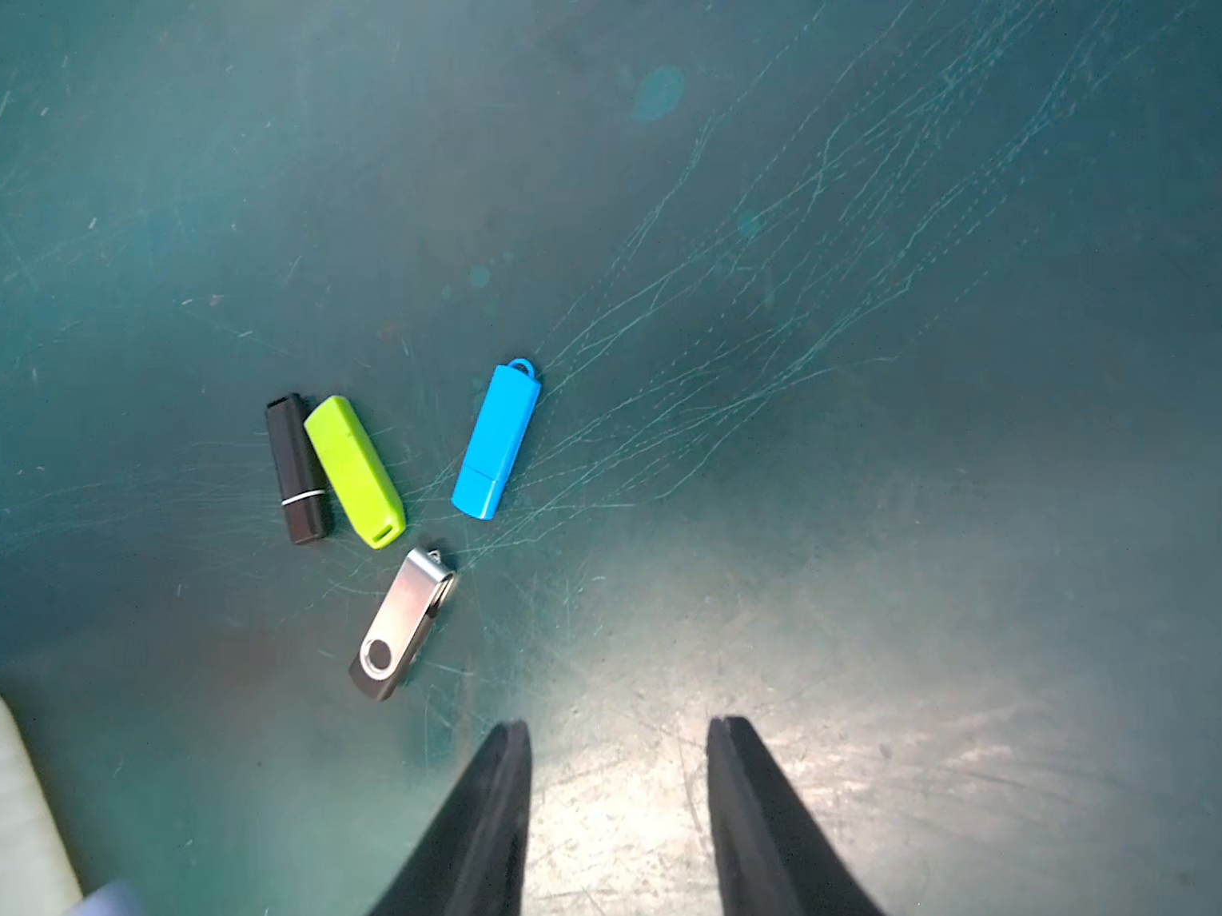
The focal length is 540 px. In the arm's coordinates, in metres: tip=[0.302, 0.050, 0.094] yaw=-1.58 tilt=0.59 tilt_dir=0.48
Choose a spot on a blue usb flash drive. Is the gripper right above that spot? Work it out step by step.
Blue usb flash drive: at (514, 381)
Going straight down, the gripper lands at: (686, 636)
Offset right in the picture ~ -0.061 m
Offset up in the picture ~ 0.081 m
Picture right, in the arm's axes = (cos(yaw), sin(yaw)) = (cos(-1.58), sin(-1.58)) = (-0.009, -1.000)
Picture up, in the arm's axes = (-sin(yaw), cos(yaw)) = (1.000, -0.009)
Move = offset right * picture right + offset up * picture up = -0.061 * (-0.009, -1.000) + 0.081 * (1.000, -0.009) = (0.082, 0.060) m
Goal = tip + move = (0.302, 0.050) + (0.082, 0.060) = (0.384, 0.110) m
Distance to move = sqrt(0.082**2 + 0.060**2) = 0.102 m
Lined up (within 0.02 m)? 0.102 >= 0.02, so no
